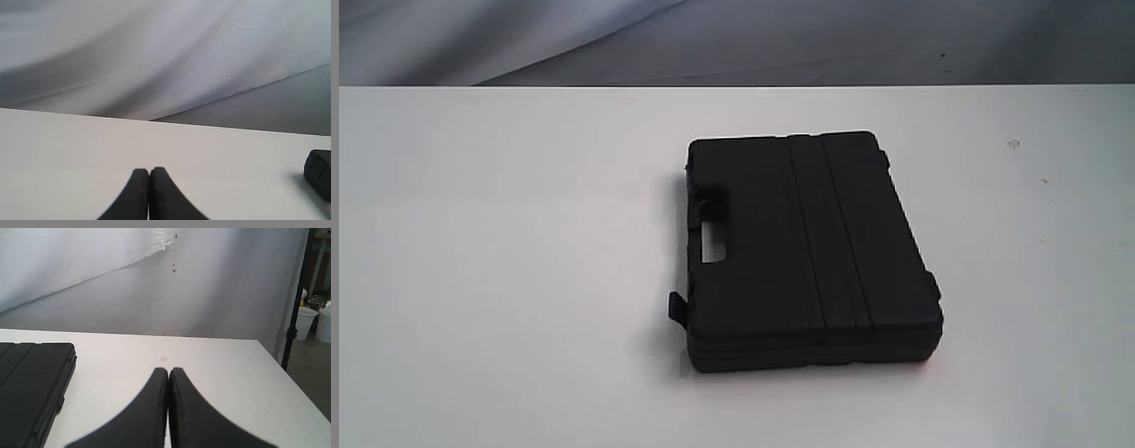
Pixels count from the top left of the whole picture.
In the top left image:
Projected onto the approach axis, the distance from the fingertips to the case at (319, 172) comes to 30.8 centimeters.
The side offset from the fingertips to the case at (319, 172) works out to 28.1 centimeters right.
